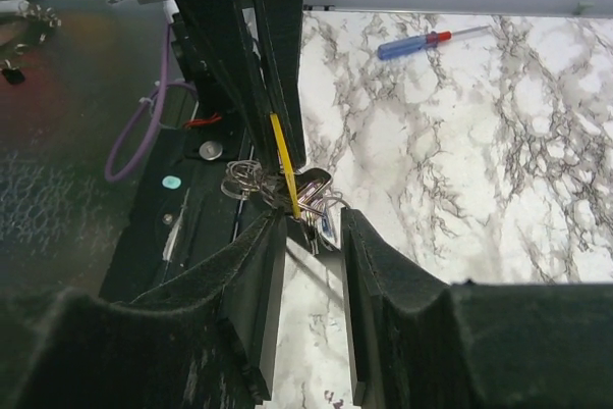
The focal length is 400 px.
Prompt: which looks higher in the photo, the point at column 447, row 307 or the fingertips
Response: the fingertips

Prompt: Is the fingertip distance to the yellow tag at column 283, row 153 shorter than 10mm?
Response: no

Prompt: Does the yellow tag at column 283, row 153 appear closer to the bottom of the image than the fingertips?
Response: no

